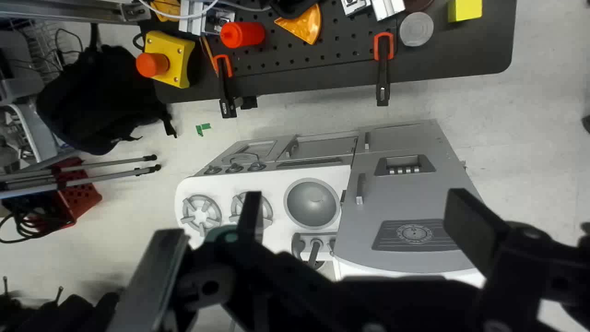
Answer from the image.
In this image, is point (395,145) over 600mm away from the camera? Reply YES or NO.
YES
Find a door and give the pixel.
(400,198)
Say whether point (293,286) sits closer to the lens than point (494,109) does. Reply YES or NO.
YES
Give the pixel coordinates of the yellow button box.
(178,60)
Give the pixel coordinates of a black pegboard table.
(322,78)
